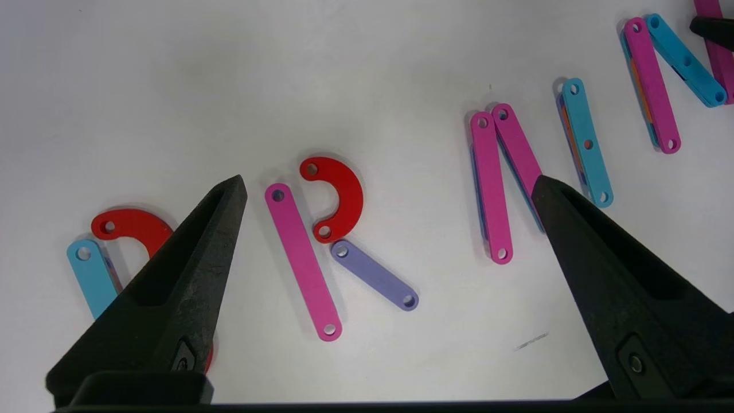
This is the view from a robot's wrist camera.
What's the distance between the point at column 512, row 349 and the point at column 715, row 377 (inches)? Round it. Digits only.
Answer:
12
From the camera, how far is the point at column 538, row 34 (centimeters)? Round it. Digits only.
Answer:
32
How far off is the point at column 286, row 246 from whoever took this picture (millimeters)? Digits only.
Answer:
282
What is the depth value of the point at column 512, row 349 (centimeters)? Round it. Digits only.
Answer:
33
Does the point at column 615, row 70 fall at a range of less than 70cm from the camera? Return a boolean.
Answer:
true
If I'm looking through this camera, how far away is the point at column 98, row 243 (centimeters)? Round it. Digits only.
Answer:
27
